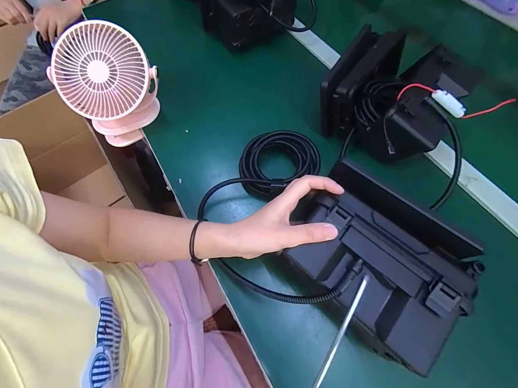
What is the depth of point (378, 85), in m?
0.37
